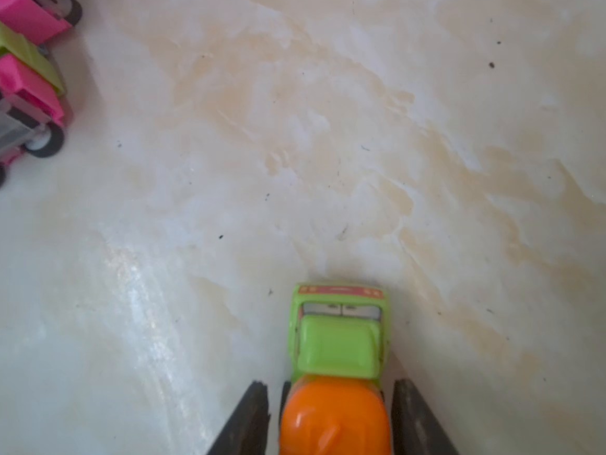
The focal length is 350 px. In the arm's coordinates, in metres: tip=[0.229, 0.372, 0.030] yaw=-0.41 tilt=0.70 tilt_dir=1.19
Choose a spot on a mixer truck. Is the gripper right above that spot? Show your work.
Mixer truck: at (339, 334)
Spot straight below the gripper: (325, 399)
Error right in the image ≈ 0.005 m
Error up in the image ≈ 0.017 m
Image right, in the arm's axes = (cos(yaw), sin(yaw)) = (cos(-0.41), sin(-0.41)) = (0.917, -0.399)
Image up, in the arm's axes = (-sin(yaw), cos(yaw)) = (0.399, 0.917)
Move = error right × image right + error up × image up = 0.005 × (0.917, -0.399) + 0.017 × (0.399, 0.917) = (0.011, 0.014) m
Goal = tip + move = (0.229, 0.372) + (0.011, 0.014) = (0.240, 0.386) m
Length of the move = √(0.011² + 0.014²) = 0.018 m
Lined up (within 0.02 m)? 0.018 < 0.02, so yes
